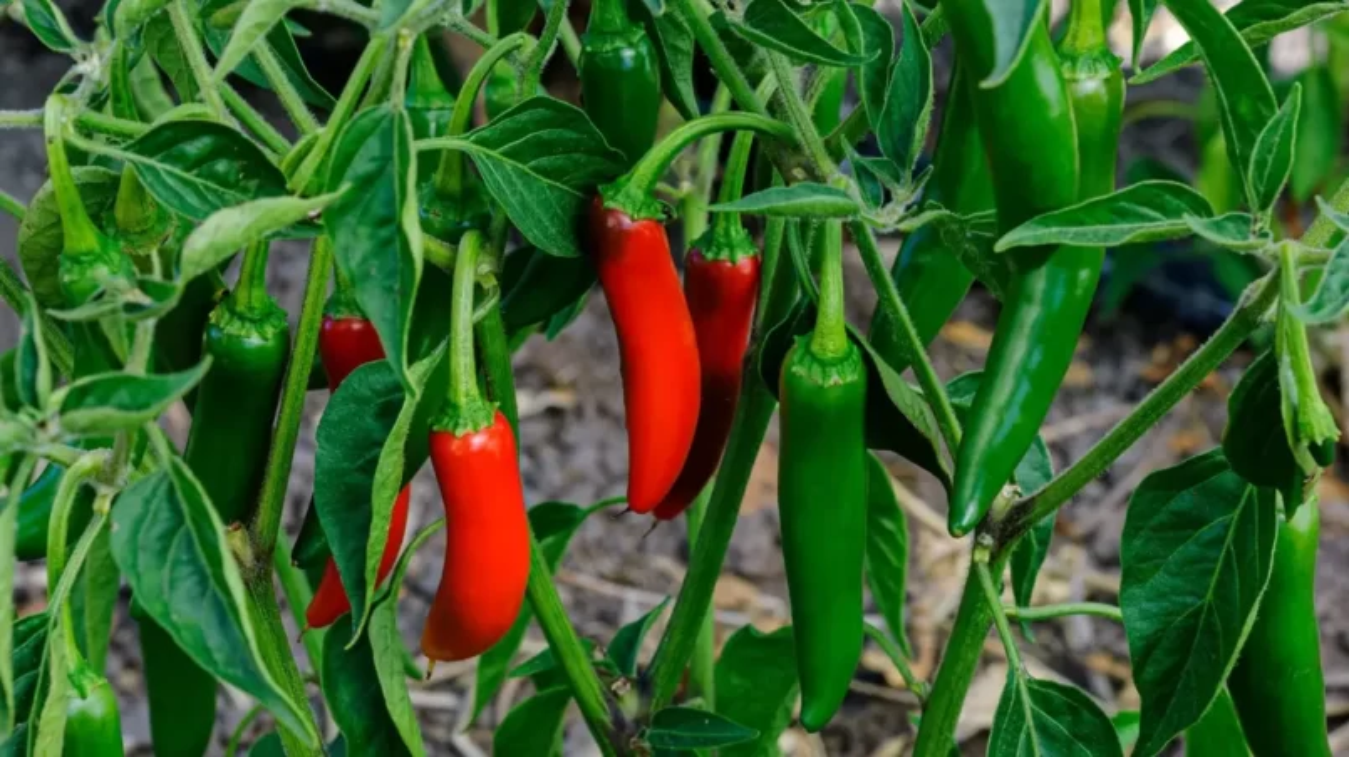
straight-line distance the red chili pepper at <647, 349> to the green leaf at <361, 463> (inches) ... 3.1
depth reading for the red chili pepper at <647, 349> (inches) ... 23.8
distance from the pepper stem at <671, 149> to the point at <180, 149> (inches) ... 4.4
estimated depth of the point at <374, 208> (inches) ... 19.6
